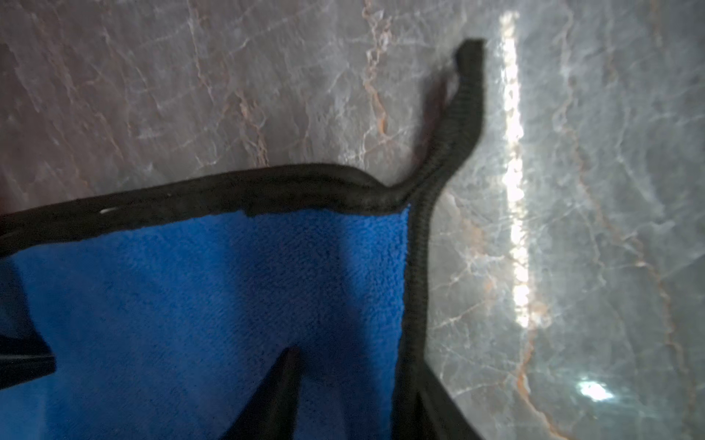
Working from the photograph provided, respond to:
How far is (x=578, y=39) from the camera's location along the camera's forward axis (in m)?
0.070

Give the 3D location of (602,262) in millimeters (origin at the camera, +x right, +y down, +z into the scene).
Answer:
(80, 13, 78)

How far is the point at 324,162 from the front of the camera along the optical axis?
9.0cm

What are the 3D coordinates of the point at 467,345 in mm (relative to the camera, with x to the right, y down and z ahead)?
(43, 44, 91)

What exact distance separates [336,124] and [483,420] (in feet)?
0.390

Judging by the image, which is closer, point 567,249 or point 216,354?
point 567,249

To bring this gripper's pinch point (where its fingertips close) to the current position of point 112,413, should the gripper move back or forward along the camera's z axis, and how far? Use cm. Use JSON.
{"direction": "forward", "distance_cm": 2.4}

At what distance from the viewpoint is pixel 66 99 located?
109 millimetres

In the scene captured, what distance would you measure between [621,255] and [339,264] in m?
0.089

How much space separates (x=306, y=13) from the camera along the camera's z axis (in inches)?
3.27

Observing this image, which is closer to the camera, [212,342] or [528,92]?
[528,92]

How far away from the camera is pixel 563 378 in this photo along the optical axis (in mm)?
86

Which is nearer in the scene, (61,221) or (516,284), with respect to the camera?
(516,284)

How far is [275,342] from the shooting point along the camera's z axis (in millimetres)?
95

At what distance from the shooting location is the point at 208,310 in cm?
10.1

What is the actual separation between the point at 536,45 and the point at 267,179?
94 millimetres

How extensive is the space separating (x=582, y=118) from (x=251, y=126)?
10.8 centimetres

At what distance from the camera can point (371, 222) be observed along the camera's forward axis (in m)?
0.083

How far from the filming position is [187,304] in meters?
0.103

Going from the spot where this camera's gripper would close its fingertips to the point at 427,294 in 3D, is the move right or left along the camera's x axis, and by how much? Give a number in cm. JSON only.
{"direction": "right", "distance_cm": 2.7}

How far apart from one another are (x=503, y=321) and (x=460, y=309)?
0.049 ft

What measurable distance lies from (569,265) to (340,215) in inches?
3.00

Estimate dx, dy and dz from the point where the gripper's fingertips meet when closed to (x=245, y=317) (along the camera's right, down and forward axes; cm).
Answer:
(-4.1, -1.4, 0.2)

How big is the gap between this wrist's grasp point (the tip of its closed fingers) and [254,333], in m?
0.039

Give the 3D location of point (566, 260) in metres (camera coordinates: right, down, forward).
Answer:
(0.070, 0.013, 0.080)
